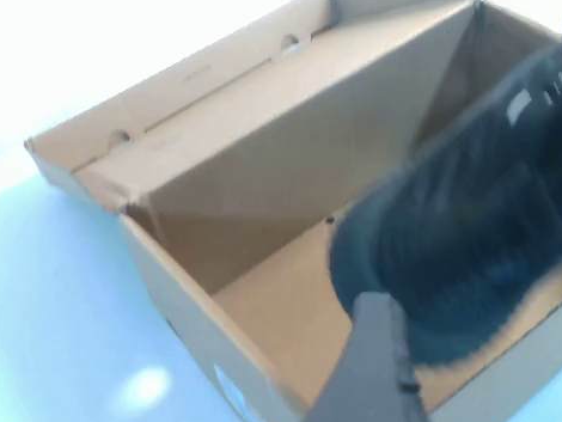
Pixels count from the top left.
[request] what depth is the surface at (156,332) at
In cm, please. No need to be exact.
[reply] Roughly 53 cm
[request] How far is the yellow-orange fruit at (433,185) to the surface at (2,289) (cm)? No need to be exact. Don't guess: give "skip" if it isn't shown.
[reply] skip
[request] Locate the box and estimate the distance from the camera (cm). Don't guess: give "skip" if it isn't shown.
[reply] (237,139), 48 cm
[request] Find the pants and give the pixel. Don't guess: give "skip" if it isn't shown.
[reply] skip
